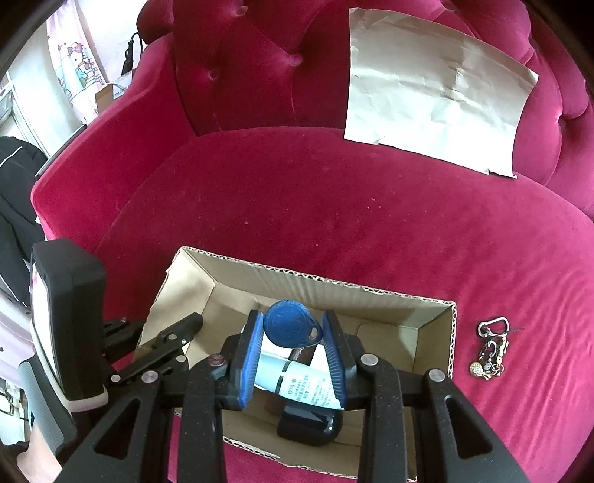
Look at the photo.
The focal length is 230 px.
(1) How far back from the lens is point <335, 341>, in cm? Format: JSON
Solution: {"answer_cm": 9}
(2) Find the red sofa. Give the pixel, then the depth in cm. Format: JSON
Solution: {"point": [334, 208], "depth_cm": 25}
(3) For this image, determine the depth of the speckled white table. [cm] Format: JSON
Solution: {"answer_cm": null}
